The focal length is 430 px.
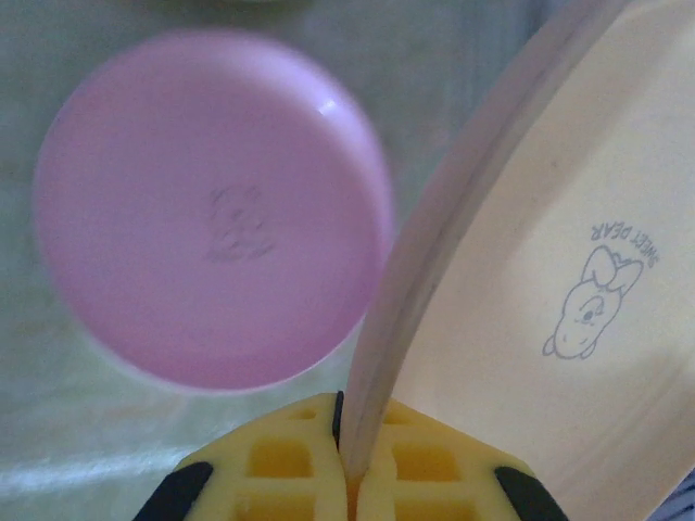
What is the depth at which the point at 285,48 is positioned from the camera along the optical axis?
0.270 m

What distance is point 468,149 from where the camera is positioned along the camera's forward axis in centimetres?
6.2

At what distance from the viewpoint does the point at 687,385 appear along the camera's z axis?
0.557ft

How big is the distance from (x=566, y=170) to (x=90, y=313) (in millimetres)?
233

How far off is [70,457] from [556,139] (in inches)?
10.62

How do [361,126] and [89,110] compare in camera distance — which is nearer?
[89,110]

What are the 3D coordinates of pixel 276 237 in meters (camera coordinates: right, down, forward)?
(-0.046, -0.015, 0.276)

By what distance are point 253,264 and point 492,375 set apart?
18.2 cm

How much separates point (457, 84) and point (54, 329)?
32.7 centimetres

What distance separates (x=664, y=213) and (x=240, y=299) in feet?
0.713

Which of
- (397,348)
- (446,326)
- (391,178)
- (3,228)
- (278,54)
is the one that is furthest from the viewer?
(391,178)

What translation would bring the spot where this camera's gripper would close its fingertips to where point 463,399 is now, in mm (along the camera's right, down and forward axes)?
(31, 9, 23)

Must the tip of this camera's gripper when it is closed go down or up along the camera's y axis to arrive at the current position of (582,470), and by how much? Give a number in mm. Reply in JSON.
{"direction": "down", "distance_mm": 52}

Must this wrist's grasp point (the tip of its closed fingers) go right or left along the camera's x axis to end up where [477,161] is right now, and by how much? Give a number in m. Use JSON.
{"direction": "right", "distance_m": 0.017}

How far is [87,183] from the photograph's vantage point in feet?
0.727

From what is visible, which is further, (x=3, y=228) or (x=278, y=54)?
(x=278, y=54)

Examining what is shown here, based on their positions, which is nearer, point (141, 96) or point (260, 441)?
point (260, 441)

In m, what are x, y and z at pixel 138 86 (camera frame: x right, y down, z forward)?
(-0.114, -0.095, 0.231)

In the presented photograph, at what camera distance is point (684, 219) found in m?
0.130

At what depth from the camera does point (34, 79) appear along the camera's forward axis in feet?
0.682

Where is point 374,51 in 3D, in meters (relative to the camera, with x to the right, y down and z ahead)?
(0.019, -0.150, 0.304)

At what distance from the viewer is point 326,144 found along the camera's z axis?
0.948 feet

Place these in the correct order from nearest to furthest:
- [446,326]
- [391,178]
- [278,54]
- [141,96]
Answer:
[446,326], [141,96], [278,54], [391,178]

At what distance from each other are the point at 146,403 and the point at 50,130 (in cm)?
15.4

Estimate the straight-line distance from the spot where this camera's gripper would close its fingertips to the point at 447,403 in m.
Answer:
0.034

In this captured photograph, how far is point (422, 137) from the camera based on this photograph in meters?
0.332

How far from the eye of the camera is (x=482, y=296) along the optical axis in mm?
105
